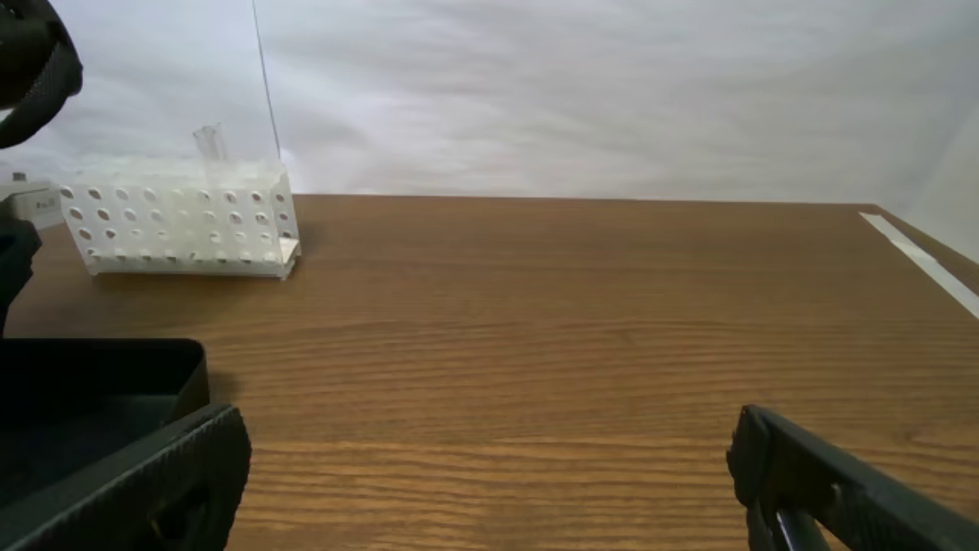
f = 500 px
How far would the fingers have to move in a straight line to touch the racked tube at (x=207, y=146)?
Answer: Approx. 42.8 centimetres
